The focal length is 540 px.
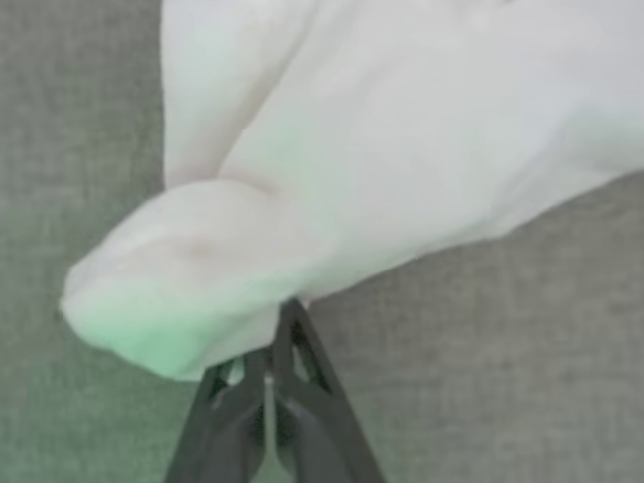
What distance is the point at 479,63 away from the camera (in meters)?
0.089

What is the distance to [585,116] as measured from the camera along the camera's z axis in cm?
9.1

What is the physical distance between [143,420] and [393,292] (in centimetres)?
5.7

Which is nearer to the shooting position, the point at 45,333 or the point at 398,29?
the point at 398,29

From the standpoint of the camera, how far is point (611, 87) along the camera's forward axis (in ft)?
0.299

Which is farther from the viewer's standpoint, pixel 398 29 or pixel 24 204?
pixel 24 204

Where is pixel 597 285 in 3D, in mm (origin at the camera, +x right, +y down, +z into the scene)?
(51, 8, 104)

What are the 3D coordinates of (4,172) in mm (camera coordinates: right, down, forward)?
(-68, -15, 110)

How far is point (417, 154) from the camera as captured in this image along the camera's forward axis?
8.9 centimetres

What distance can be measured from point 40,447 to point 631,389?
0.385ft

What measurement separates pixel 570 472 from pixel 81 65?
0.127 m

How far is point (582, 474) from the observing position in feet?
0.347

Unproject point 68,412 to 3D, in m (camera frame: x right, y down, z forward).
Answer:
(-0.053, 0.036, 0.109)

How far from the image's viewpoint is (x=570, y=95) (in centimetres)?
9.0

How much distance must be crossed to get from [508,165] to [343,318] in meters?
0.041

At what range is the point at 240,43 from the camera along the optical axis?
0.091m

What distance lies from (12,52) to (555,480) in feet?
0.461

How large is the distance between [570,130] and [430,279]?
0.035 metres

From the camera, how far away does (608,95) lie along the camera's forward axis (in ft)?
0.298

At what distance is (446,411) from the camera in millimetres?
106
